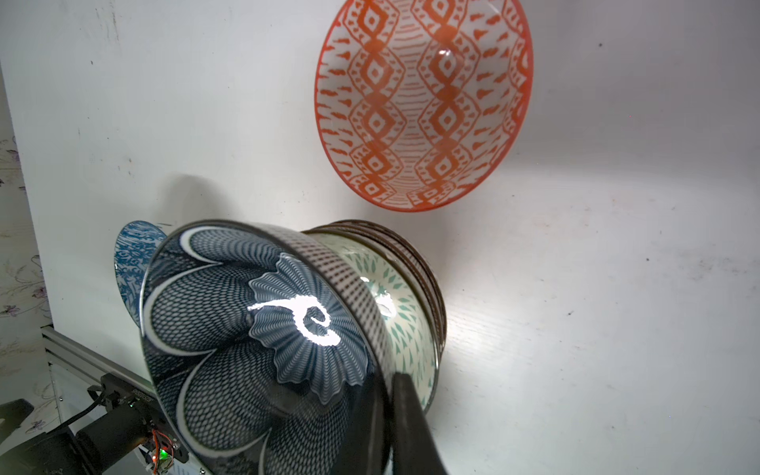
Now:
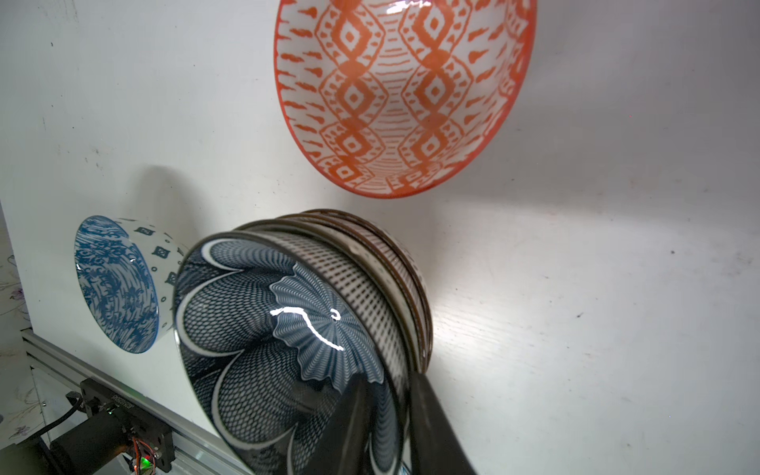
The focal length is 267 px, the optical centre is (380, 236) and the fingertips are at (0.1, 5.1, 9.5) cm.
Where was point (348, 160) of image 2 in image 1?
[374, 178]
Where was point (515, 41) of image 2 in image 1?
[516, 90]
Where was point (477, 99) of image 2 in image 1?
[484, 129]
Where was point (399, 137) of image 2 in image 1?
[415, 157]
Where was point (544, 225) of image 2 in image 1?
[539, 234]
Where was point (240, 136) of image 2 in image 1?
[269, 151]
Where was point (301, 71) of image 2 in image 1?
[335, 103]
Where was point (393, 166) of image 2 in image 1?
[411, 183]
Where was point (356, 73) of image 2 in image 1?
[379, 103]
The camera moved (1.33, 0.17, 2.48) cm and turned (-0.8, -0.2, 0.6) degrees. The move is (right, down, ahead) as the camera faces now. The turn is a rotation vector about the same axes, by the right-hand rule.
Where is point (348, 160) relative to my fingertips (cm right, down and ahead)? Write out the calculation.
Same point in image 1: (374, 178)
Lens distortion: small
Corrected for the turn = (374, 178) rotated by (0.8, 0.2, -0.6) degrees = (374, 174)
Shift in x = 374 − 348 = 26 px
Pixels from centre = 374 − 380 = -6 px
Depth = (focal length × move right − pixels from centre × move ahead) / shift = (267 × 1.33 − (-6) × 2.48) / 26 = (355.11 − (-14.88)) / 26 = 369.99 / 26 = 14.2 cm
Right of the camera ≈ -1.7 cm
Down from the camera ≈ -3.7 cm
From the fingertips = (right, down, depth) − fingertips = (-1.7, -3.7, 14.2) − (0.1, 5.1, 9.5) = (-1.8, -8.8, 4.7) cm
Is that point where the fingertips would close? no
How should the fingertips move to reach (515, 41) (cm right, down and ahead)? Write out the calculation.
Same point in image 1: (516, 90)
Lens distortion: small
Corrected for the turn = (516, 90) rotated by (0.8, 0.2, -0.6) degrees = (517, 83)
Shift in y = 83 − 41 = 42 px
Pixels from centre = 83 − 236 = -153 px
Depth = (focal length × move down − pixels from centre × move ahead) / shift = (267 × 0.17 − (-153) × 2.48) / 42 = (45.39 − (-379.44)) / 42 = 424.83 / 42 = 10.1 cm
Right of the camera ≈ 5.1 cm
Down from the camera ≈ -6.9 cm
From the fingertips = (right, down, depth) − fingertips = (5.1, -6.9, 10.1) − (0.1, 5.1, 9.5) = (5.0, -12.0, 0.6) cm
Is that point where the fingertips would close? no
